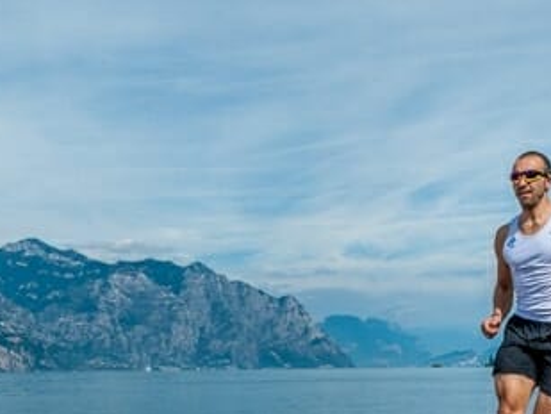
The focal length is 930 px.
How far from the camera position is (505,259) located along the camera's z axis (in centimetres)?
976

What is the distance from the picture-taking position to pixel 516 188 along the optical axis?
955 cm

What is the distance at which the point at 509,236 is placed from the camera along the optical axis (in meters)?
9.81

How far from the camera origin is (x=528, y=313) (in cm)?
937

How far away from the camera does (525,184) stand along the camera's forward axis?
948 cm

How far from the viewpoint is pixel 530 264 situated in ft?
30.8
